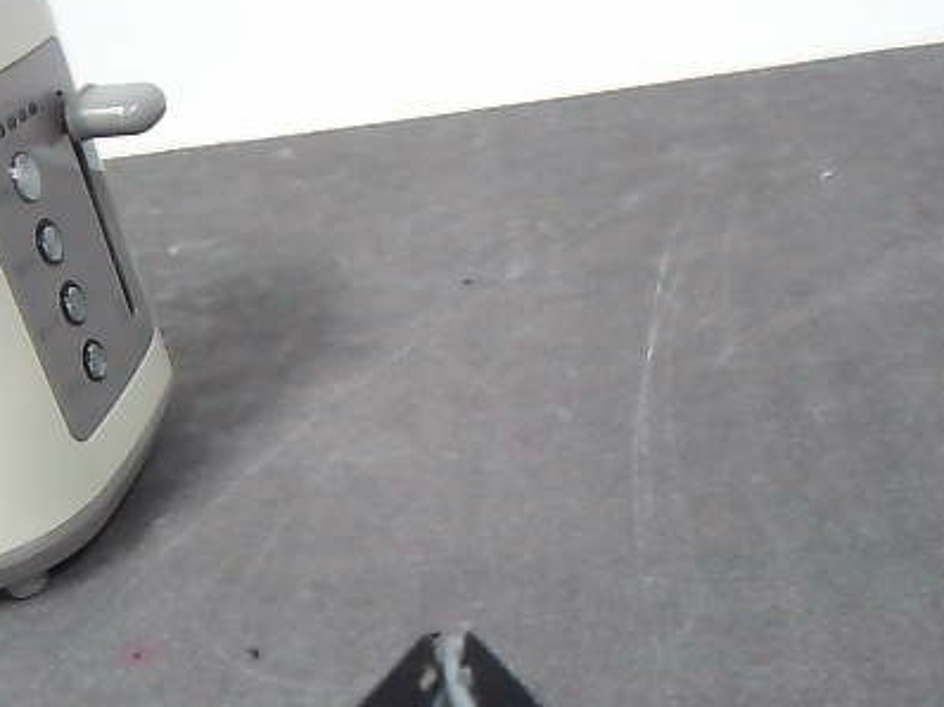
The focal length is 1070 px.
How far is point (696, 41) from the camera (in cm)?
71.8
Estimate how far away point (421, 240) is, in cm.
57.1
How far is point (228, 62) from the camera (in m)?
0.742
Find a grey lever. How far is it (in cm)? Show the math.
Pixel: (105, 110)
Edge pixels: (64, 116), (165, 102)
Size in the image = √((165 - 64)² + (116 - 102)²) = 102 px
Real size ≈ 3.2 cm
Distance = focal length × real size / size in the image = 1070 × 3.2 / 102 = 33.6 cm
